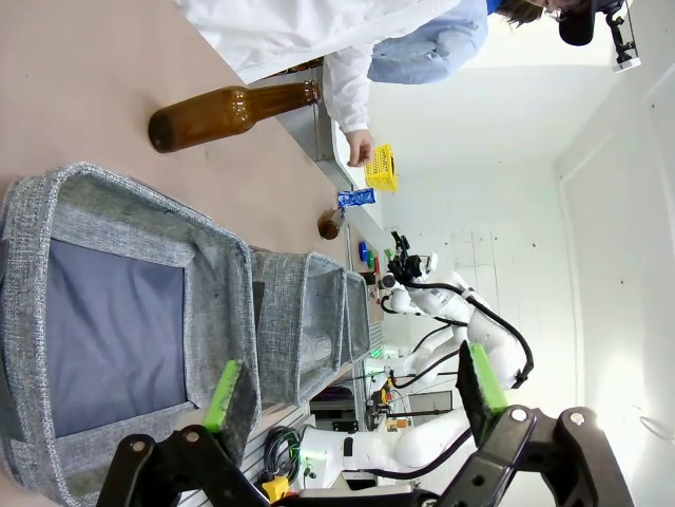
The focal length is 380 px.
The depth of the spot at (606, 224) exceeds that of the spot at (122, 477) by 234.2 centimeters.
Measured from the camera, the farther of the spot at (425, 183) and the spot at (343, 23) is the spot at (425, 183).
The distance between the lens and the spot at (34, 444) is 16.0 centimeters.
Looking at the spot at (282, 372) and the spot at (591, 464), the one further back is the spot at (282, 372).
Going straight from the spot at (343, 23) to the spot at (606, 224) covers 277.4 centimeters.
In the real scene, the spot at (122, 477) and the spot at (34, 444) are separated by 16.7 centimeters, point to point.
